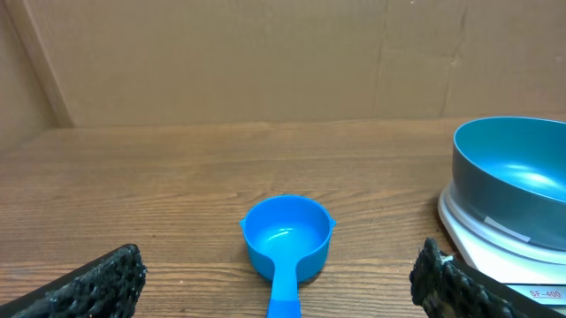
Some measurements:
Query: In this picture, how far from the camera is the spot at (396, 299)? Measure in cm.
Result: Approx. 25.7 centimetres.
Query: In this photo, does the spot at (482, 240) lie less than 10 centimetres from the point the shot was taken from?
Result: No.
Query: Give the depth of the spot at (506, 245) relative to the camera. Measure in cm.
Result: Approx. 26.2 centimetres.
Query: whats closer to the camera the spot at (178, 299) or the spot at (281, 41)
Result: The spot at (178, 299).
